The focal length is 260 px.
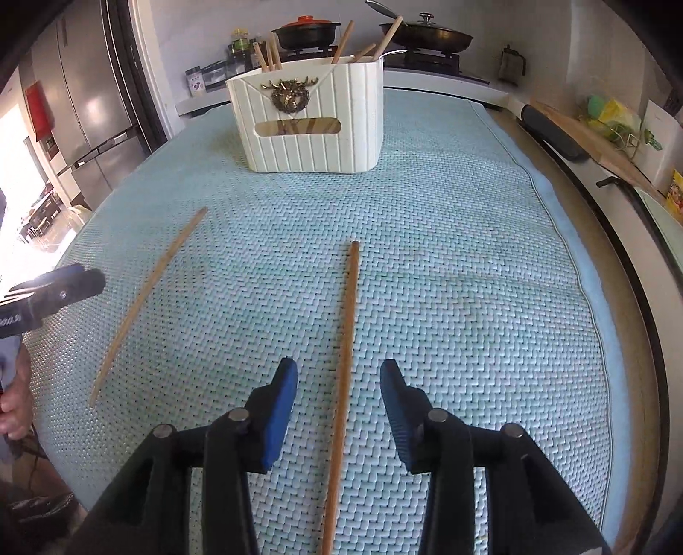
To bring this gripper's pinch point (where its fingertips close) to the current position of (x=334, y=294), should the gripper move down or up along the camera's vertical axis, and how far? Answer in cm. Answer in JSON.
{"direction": "up", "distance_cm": 3.7}

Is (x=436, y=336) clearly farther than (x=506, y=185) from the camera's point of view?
No

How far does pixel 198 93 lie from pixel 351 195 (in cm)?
85.4

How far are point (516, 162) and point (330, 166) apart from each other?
27.9cm

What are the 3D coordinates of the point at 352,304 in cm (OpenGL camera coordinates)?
(1.0, -0.6, -17.2)

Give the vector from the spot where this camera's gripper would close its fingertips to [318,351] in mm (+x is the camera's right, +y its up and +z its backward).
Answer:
(-12, 3, -27)

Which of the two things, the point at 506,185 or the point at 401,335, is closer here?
the point at 401,335

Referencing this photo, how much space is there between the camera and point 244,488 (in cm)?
4.9

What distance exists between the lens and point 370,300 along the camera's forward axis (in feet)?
0.569

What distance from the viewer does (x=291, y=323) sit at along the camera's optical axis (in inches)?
6.61

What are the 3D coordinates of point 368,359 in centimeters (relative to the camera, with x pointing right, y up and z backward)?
(1.8, -3.8, -15.1)

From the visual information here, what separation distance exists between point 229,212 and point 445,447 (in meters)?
0.260

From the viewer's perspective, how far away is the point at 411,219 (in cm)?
21.6

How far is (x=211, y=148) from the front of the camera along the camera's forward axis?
1.206 feet

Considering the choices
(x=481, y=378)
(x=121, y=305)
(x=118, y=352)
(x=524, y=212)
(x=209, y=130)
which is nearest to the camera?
(x=481, y=378)

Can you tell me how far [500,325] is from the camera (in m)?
0.153

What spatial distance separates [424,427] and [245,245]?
0.647ft

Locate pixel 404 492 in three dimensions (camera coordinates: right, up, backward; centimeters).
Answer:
(3.5, -10.2, -10.5)

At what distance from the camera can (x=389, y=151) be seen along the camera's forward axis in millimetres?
294

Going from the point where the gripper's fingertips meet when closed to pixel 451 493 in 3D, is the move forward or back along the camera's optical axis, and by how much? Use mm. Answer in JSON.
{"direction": "back", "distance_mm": 84}

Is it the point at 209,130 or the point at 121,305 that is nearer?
the point at 121,305

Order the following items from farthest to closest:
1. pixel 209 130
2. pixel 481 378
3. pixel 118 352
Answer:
pixel 209 130
pixel 118 352
pixel 481 378

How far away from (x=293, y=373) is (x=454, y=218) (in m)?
0.195

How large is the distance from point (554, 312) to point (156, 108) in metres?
1.056

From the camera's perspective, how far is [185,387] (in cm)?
14.4

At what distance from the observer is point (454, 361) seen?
0.144 m

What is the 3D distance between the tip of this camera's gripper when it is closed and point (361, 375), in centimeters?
2.3
